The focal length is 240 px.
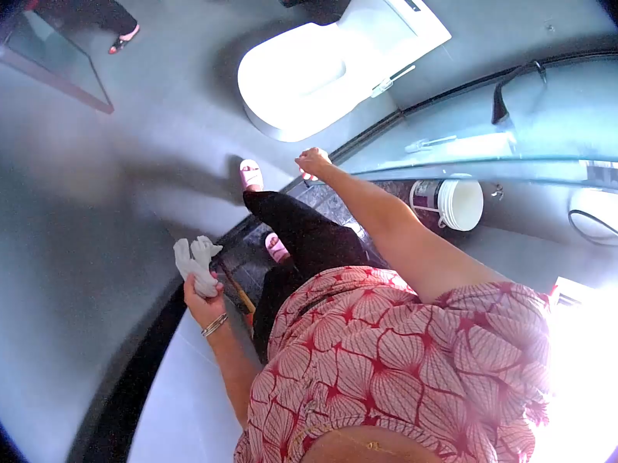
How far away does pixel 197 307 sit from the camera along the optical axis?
0.40 metres

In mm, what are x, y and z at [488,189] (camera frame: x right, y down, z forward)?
(949, -222, 980)

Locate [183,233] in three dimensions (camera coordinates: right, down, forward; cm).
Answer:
(-60.4, 1.1, 103.4)

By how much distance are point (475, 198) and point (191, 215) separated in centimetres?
143.7

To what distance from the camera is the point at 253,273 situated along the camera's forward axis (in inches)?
45.55

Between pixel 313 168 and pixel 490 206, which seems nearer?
pixel 313 168

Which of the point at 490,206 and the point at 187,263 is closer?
the point at 187,263

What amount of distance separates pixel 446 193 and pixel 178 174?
1.31m

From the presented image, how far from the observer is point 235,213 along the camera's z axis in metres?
1.16

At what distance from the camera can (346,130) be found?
4.031 feet

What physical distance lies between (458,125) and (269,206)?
1.00m

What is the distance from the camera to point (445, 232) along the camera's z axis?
1220mm

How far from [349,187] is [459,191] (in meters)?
0.90

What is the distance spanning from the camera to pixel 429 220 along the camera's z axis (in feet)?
4.05

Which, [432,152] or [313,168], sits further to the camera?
[432,152]

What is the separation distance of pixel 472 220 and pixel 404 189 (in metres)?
0.49

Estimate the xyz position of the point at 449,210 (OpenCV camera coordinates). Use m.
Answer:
(0.688, -0.104, 1.020)

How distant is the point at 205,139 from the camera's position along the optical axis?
1.02 metres

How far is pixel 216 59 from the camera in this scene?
914 mm

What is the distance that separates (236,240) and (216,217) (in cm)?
15.9

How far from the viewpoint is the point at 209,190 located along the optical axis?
3.546 ft
